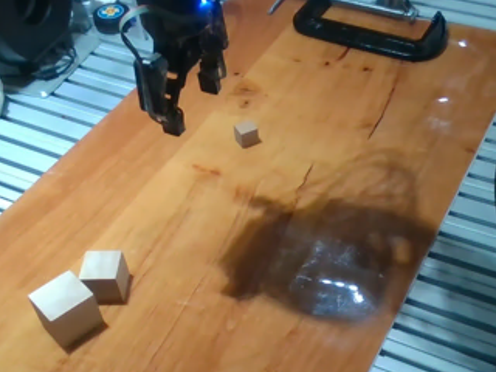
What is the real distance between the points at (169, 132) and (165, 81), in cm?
5.9
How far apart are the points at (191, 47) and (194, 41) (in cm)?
0.8
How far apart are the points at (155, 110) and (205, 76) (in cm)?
12.0
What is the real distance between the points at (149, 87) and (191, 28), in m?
0.075
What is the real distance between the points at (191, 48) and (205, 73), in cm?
7.7
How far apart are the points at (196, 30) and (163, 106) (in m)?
0.086
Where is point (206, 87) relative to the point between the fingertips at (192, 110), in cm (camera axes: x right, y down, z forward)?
1.4, -3.3, 2.4
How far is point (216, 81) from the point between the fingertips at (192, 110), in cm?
4.7
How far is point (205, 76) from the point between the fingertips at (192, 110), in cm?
4.7
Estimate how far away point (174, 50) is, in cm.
75.1
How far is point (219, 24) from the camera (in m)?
0.814
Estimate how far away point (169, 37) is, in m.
0.733
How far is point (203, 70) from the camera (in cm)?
85.3
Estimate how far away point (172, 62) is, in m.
0.756
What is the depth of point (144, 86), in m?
0.748
